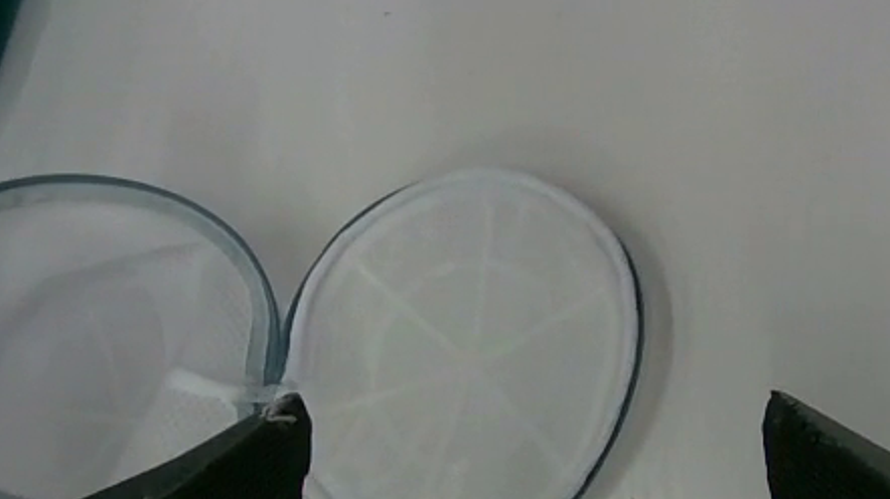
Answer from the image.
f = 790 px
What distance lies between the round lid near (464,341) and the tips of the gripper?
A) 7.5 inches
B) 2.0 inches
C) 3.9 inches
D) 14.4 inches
A) 7.5 inches
